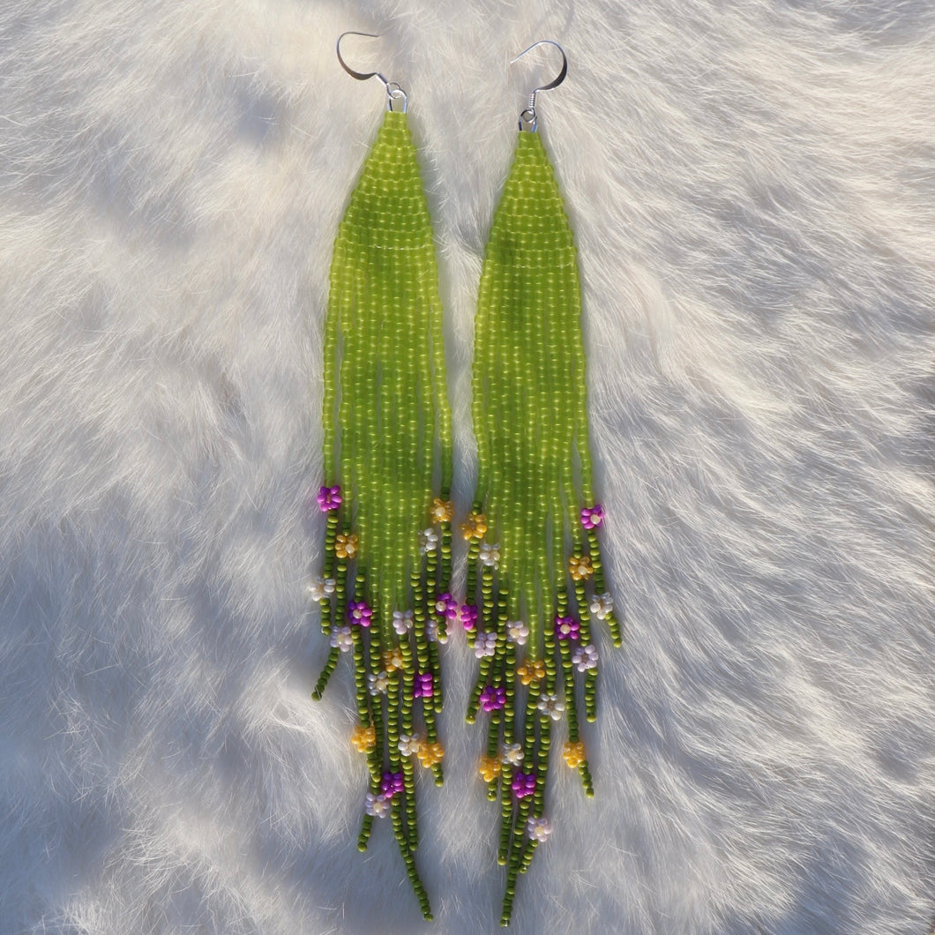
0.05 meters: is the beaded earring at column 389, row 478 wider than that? no
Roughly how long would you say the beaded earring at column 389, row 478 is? It measures roughly 0.14 meters.
